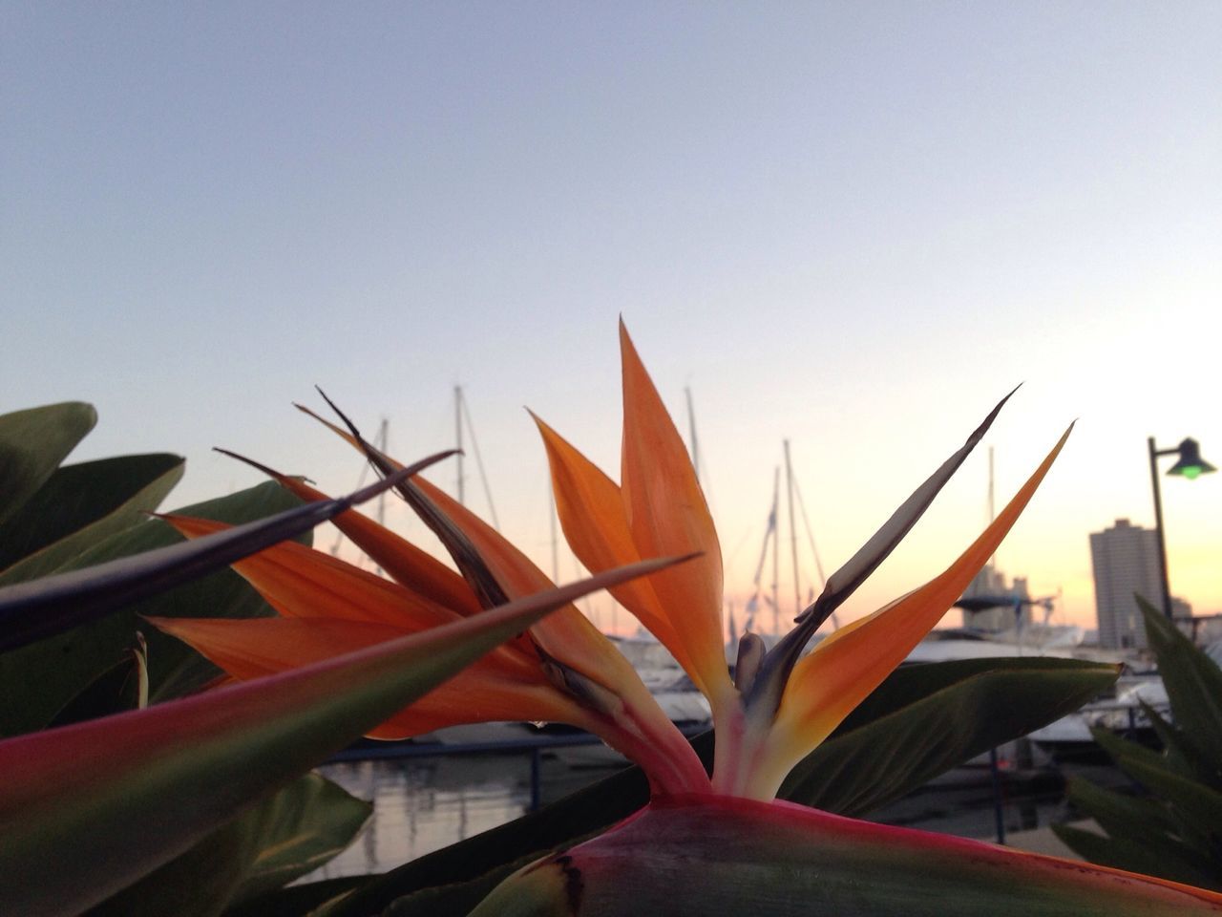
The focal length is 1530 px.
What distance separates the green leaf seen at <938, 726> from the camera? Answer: Maybe 60.5 centimeters.
